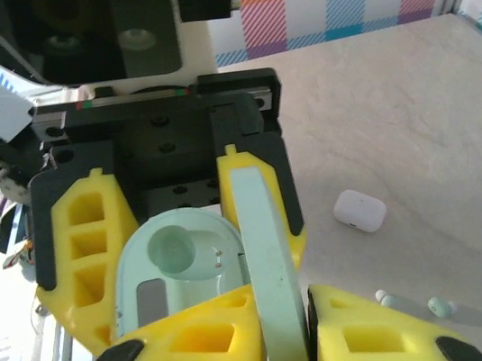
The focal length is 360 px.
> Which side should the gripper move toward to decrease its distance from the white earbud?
right
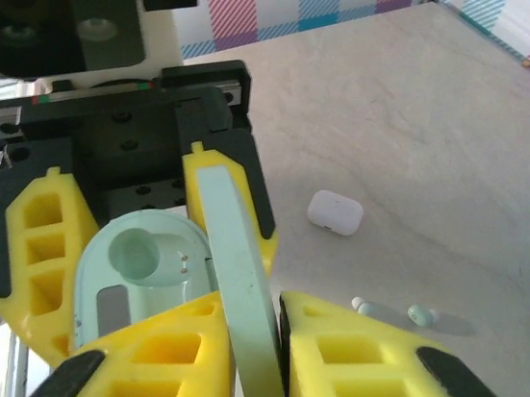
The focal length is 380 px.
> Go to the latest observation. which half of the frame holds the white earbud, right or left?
right
